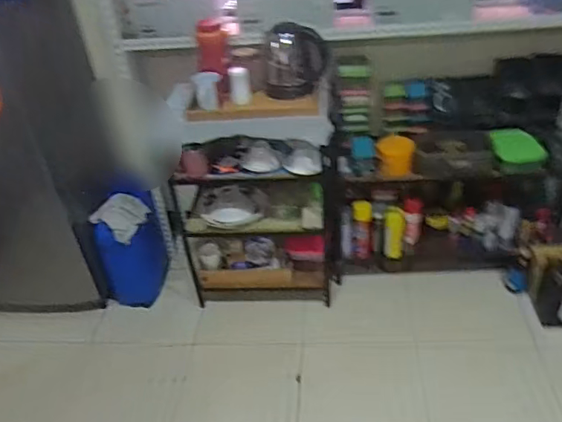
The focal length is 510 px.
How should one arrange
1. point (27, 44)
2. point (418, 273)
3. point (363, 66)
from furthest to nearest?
1. point (418, 273)
2. point (363, 66)
3. point (27, 44)

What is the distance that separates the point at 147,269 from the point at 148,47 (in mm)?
808

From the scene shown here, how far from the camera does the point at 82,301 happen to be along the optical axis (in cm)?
188.5

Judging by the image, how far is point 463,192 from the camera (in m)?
1.827

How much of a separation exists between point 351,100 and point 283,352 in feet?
2.836

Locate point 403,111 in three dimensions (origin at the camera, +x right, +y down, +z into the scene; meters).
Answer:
(0.426, -0.349, 1.776)

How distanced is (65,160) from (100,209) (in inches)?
7.90

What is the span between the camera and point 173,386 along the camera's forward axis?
169.0 cm

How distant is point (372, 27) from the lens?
159.9 centimetres

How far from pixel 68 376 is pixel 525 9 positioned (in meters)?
1.880

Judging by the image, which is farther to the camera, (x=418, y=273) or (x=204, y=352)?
(x=418, y=273)

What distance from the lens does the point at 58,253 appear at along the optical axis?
5.985ft

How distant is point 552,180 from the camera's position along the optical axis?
1.762 metres

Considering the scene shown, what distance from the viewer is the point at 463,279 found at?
1.875 m

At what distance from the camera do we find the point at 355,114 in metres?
1.711

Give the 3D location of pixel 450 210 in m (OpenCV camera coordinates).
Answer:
(0.619, -0.001, 1.857)

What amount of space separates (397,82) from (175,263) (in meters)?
1.090

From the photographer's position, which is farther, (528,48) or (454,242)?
(454,242)

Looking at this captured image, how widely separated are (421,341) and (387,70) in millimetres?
1015

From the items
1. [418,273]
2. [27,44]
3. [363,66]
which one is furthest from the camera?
[418,273]

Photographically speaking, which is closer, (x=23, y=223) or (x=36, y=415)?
(x=36, y=415)

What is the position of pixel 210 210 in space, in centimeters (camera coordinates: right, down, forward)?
(-23.3, -0.1, 168.7)

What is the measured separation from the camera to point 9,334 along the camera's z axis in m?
1.791
